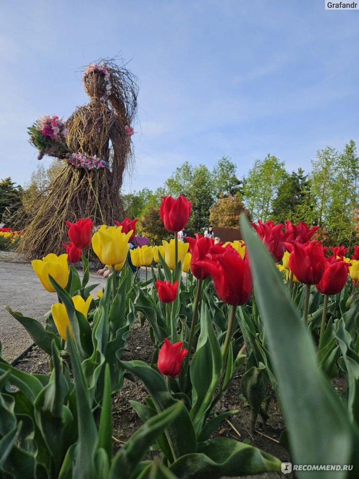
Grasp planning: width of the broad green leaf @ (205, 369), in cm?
5.8 cm
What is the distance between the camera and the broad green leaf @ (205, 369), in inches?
21.4 in
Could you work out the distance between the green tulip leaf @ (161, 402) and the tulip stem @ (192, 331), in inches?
5.5 in
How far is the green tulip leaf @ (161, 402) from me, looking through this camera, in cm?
49.6 cm
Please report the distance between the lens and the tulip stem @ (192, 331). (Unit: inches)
24.1 in
